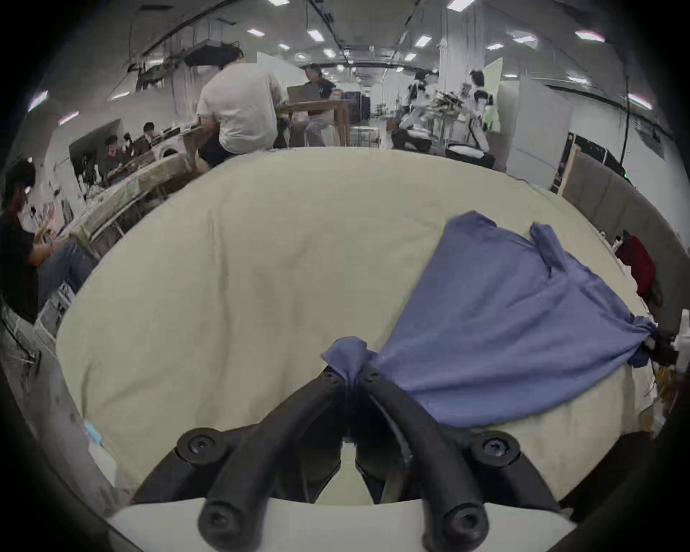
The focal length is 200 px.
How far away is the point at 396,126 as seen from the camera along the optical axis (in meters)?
2.945

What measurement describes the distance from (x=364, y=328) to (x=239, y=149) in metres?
1.433

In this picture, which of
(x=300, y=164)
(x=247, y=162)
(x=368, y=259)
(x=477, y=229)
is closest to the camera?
(x=368, y=259)

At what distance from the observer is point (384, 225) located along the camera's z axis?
0.337 m

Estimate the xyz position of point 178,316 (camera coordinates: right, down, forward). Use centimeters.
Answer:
(-21.3, 5.1, 20.0)

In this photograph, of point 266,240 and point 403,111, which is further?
point 403,111

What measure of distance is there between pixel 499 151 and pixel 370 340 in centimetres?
368.1

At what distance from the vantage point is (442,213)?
1.235 feet

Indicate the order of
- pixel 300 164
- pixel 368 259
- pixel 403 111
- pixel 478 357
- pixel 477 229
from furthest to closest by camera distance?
pixel 403 111, pixel 300 164, pixel 477 229, pixel 368 259, pixel 478 357

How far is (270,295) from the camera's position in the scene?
229 mm

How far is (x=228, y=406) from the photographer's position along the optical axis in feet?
0.456

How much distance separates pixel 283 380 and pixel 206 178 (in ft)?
2.815

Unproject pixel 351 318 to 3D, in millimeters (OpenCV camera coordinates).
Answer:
(6, 43, 209)

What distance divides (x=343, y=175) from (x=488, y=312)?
49.1 cm

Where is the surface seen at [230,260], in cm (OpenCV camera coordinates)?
(-17.0, -2.4, 27.3)

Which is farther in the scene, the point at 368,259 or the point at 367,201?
the point at 367,201

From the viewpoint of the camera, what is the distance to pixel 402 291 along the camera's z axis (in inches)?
9.21

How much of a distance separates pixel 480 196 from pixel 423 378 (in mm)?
559

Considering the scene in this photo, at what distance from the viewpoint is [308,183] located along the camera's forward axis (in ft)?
1.597

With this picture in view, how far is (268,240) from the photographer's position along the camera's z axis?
1.003ft

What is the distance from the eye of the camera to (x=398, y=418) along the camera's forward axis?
6.3 centimetres

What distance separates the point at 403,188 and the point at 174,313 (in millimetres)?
521
